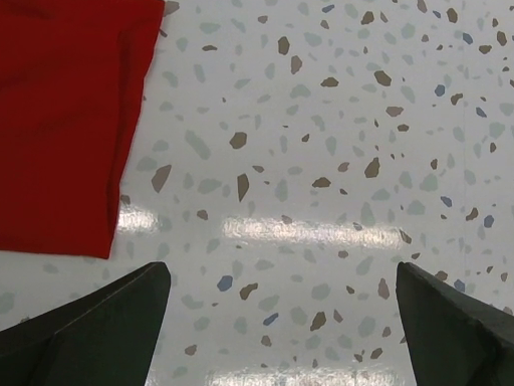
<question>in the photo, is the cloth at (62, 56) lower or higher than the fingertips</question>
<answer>In the photo, the cloth at (62, 56) appears higher than the fingertips.</answer>
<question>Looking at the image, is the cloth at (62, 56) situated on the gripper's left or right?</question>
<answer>The cloth at (62, 56)? left.</answer>
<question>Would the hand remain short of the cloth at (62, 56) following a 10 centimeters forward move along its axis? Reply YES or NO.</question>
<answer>YES</answer>
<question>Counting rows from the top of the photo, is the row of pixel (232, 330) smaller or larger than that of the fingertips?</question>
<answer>The row number is larger for pixel (232, 330).</answer>
